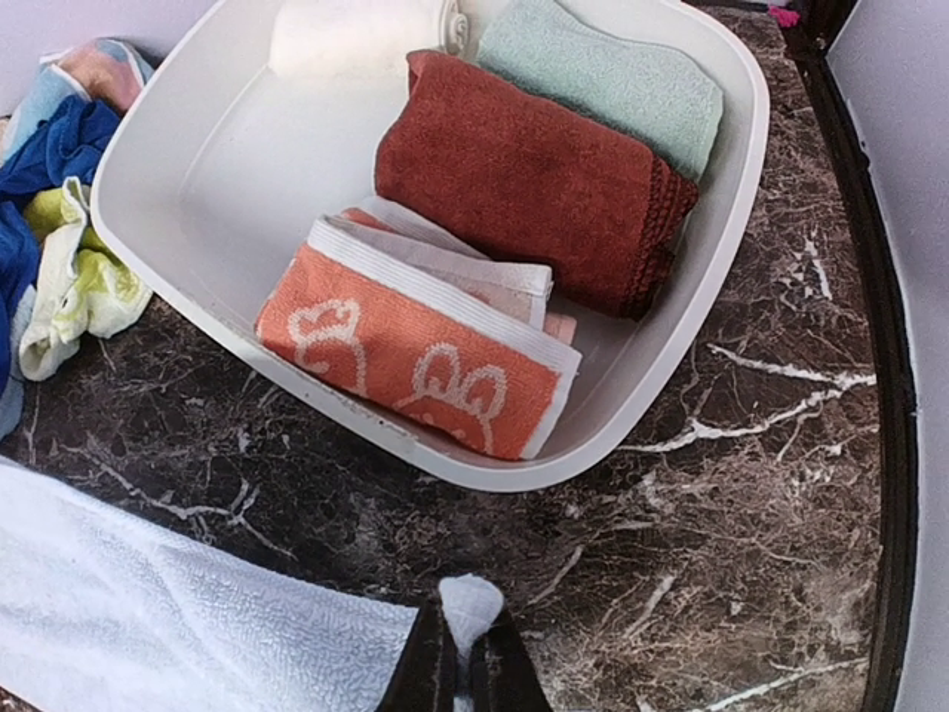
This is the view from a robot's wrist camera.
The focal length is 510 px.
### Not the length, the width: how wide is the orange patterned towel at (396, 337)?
0.057 metres

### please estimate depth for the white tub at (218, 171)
0.319 metres

